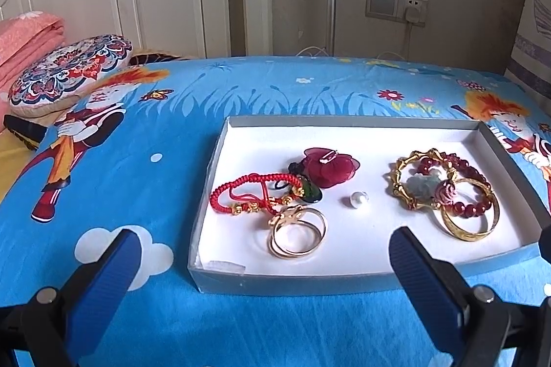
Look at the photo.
Is the red flower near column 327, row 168 narrow enough relative to a 90 mm gripper opening?
Yes

Looking through the camera, how would the white pearl near column 359, row 199 have to move, left/right, up/down and forward/back, to end up at the red flower near column 327, row 168? I need it in millimetres.
25 left, then 25 up, then 12 forward

